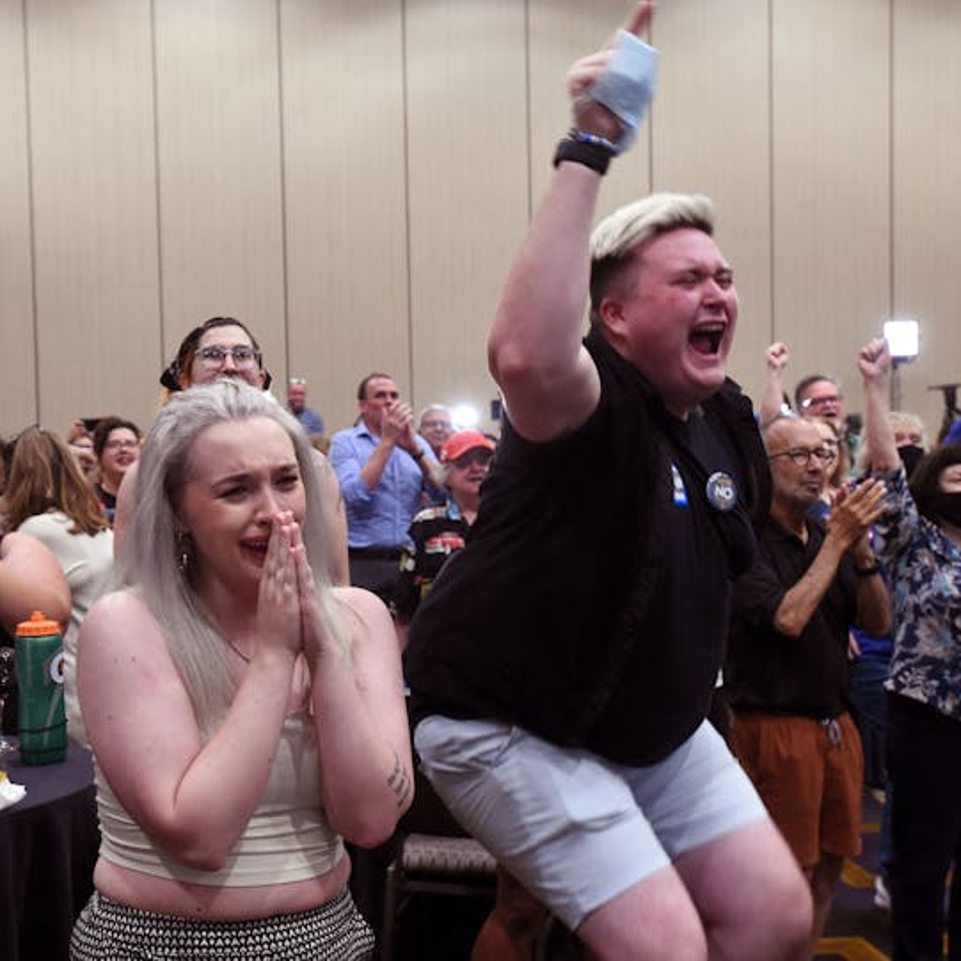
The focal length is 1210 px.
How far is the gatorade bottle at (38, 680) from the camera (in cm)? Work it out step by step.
Edge pixels: (38, 612), (44, 764)
Actual size ≈ 28.7 cm
Size in pixels = sqrt((44 - 38)^2 + (764 - 612)^2) = 152 px
Distance from the camera = focal length * actual size / size in pixels = 1210 * 28.7 / 152 = 228.5 cm
